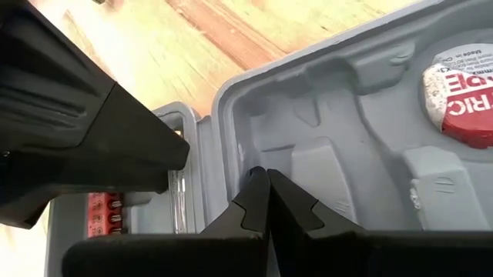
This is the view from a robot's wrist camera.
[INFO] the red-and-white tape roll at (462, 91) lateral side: right
